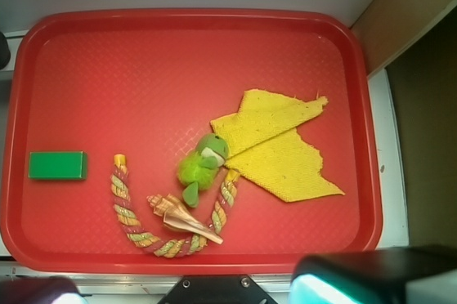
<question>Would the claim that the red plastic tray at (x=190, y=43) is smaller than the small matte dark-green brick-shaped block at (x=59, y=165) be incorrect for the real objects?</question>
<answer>yes</answer>
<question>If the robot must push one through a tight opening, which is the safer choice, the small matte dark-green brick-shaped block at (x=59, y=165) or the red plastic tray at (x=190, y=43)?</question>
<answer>the small matte dark-green brick-shaped block</answer>
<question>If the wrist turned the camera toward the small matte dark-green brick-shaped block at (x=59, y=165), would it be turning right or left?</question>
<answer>left</answer>
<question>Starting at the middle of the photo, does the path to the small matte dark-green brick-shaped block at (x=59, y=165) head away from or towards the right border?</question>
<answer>away from</answer>
